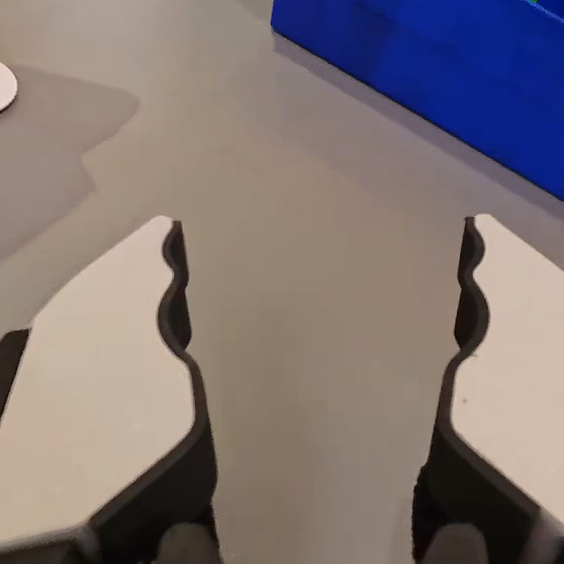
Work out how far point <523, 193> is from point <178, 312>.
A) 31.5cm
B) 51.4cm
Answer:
A) 31.5cm
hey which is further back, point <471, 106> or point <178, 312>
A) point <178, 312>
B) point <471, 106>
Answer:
B) point <471, 106>
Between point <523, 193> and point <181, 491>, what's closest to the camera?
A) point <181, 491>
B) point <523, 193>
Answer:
A) point <181, 491>
